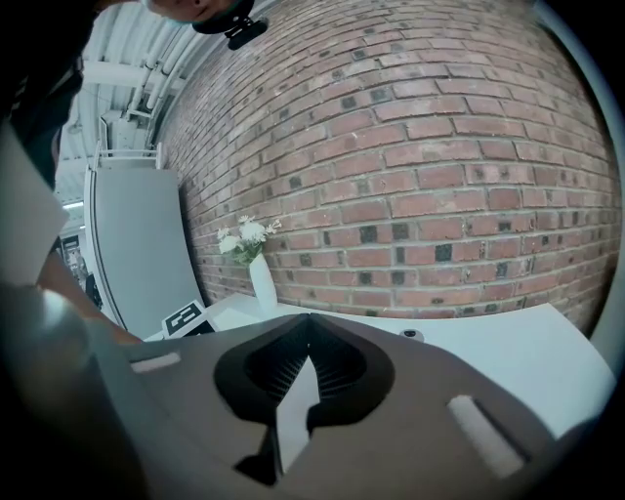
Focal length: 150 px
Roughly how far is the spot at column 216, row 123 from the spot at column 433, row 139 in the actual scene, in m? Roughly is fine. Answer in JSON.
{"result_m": 0.86}
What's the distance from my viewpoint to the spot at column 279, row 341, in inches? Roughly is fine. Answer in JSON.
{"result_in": 3}
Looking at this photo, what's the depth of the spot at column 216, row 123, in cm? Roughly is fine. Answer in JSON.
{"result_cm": 52}
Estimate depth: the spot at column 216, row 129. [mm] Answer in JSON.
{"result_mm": 521}
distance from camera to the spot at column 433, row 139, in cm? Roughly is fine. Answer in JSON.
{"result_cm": 23}
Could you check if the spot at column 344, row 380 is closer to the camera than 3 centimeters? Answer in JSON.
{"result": false}
